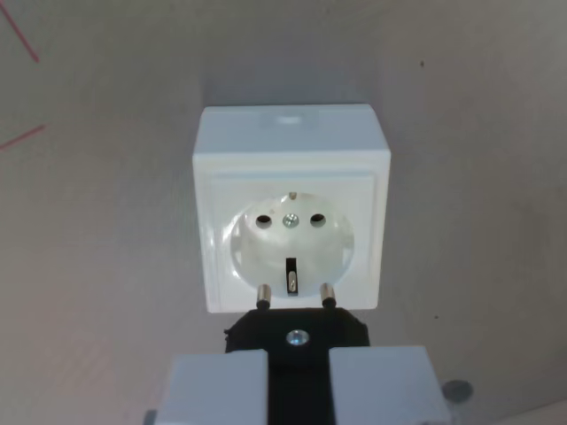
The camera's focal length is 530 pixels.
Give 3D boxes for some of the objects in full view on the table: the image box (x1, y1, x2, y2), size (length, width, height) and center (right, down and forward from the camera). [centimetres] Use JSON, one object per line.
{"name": "white power socket", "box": [193, 104, 391, 313], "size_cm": [5.8, 5.7, 5.4], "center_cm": [0.2, -0.4, 18.8]}

